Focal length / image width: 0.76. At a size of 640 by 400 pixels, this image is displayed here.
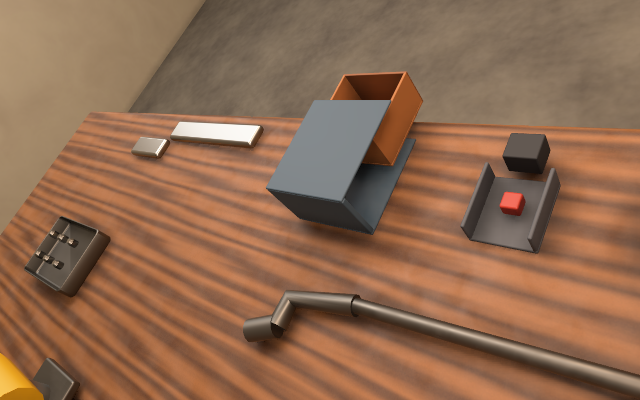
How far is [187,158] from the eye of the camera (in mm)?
1028

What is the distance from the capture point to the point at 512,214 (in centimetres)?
56.2

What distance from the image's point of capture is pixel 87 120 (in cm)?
144.6

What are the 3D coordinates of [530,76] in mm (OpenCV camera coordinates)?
(726, -426, 1696)

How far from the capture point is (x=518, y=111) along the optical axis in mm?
1645

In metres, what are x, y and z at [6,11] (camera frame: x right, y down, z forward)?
(-1.768, -1.063, 2.773)

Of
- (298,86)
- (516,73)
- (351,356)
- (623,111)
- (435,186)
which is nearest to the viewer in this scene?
(351,356)

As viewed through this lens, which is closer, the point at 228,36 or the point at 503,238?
the point at 503,238

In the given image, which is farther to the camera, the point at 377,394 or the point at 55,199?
the point at 55,199

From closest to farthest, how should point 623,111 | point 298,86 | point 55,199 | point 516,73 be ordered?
point 55,199, point 623,111, point 516,73, point 298,86

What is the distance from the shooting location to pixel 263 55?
9.117 ft

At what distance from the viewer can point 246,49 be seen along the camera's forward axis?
2.928 m

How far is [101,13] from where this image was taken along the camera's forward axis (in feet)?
10.355

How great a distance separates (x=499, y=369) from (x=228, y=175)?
0.592 m

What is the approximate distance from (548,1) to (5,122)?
2.869 m

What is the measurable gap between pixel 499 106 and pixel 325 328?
4.357ft

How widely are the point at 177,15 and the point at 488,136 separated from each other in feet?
11.144

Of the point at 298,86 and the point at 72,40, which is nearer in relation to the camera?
the point at 298,86

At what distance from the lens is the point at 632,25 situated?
158.6 cm

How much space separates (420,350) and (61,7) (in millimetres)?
3243

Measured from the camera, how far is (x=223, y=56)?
3.042 meters

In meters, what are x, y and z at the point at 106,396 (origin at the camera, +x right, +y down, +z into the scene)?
(-0.336, 0.310, 0.775)

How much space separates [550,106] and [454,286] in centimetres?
125.0
